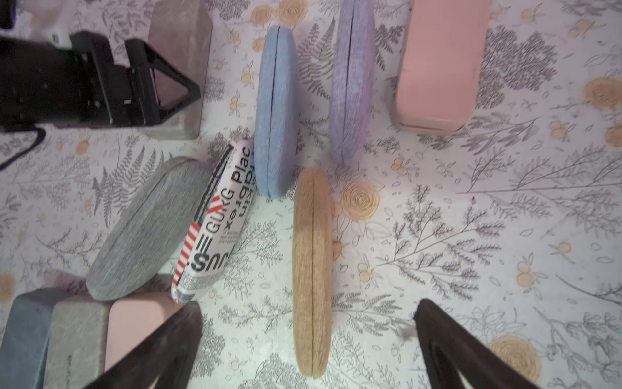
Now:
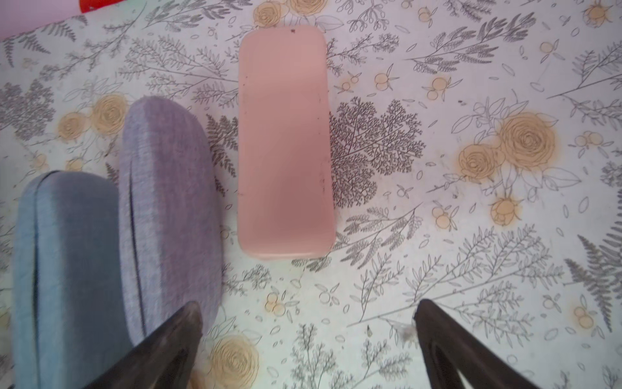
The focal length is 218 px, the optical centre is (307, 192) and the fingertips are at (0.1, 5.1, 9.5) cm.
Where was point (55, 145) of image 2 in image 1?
[247, 27]
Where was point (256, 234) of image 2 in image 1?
[410, 99]
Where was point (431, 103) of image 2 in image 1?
[570, 39]
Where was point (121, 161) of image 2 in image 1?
[344, 18]
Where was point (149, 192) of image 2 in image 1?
[362, 40]
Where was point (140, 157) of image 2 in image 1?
[359, 16]
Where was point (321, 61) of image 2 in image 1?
out of view
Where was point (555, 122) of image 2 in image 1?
out of view
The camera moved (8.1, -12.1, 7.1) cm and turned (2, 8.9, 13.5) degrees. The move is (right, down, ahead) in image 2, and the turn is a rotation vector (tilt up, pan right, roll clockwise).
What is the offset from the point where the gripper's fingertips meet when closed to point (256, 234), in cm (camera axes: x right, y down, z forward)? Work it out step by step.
Match in image 1: (410, 99)
Lens distortion: small
Corrected for the turn = (410, 99) rotated by (-2, -8.9, -13.5) degrees = (349, 96)
Shift in y = 96 - 234 = -138 px
Pixels from centre = 96 - 192 = -96 px
Depth = (focal length * move down - pixels from centre * move ahead) / shift = (218 * (-12.1) - (-96) * 7.1) / (-138) = (-2637.8 - (-681.6)) / (-138) = -1956.2 / (-138) = 14.2 cm
Right of the camera = (x - centre x) * depth / focal length = (256 - 307) * 14.2 / 218 = -3.3 cm
Down from the camera = (y - centre y) * depth / focal length = (234 - 192) * 14.2 / 218 = 2.7 cm
From the fingertips = (right, down, depth) - fingertips = (-3.3, 2.7, 14.2) - (0.1, 5.1, 9.5) = (-3.4, -2.4, 4.7) cm
If I closed now, would that point be between the fingertips? no
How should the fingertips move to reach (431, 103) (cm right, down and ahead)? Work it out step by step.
Match in image 1: (570, 39)
Lens distortion: small
Corrected for the turn = (570, 39) rotated by (-2, -8.9, -13.5) degrees = (462, 26)
Shift in y = 26 - 103 = -77 px
Pixels from centre = 26 - 192 = -166 px
Depth = (focal length * move down - pixels from centre * move ahead) / shift = (218 * (-12.1) - (-166) * 7.1) / (-77) = (-2637.8 - (-1178.6)) / (-77) = -1459.2 / (-77) = 19.0 cm
Right of the camera ~ 10.8 cm
Down from the camera ~ -7.2 cm
From the fingertips = (right, down, depth) - fingertips = (10.8, -7.2, 19.0) - (0.1, 5.1, 9.5) = (10.7, -12.3, 9.5) cm
If I closed now, would that point be between the fingertips? no
